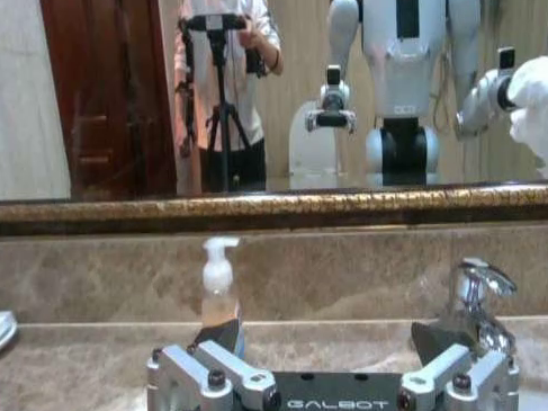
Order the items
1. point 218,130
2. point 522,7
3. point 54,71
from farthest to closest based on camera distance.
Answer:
point 522,7 → point 218,130 → point 54,71

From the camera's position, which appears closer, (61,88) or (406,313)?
(406,313)

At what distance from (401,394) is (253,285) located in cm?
51.5

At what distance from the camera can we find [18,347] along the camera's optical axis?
665 mm

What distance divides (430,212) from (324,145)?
68.09 inches

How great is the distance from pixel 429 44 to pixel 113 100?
1.513 meters

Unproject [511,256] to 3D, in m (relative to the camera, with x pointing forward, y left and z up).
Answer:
(0.551, -0.375, -0.060)

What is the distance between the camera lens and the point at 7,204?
678mm

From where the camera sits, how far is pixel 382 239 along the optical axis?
581mm

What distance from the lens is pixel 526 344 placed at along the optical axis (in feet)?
1.706

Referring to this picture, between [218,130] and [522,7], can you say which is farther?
[522,7]

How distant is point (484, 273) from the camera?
44.9 centimetres

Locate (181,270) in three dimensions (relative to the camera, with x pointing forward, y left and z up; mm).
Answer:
(649, 155, -83)

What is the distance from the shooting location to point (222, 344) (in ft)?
0.589

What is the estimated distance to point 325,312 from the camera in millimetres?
619

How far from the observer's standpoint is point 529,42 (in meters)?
2.148

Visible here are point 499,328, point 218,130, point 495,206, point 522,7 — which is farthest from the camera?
point 522,7

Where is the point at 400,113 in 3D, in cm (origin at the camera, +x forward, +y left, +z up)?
(116.0, -40.6, 22.3)

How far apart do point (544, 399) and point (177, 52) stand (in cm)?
159.1

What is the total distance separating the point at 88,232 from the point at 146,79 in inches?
54.03

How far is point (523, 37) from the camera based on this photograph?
2.197 m

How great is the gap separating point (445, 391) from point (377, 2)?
114.2 cm

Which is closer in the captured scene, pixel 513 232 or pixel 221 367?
pixel 221 367
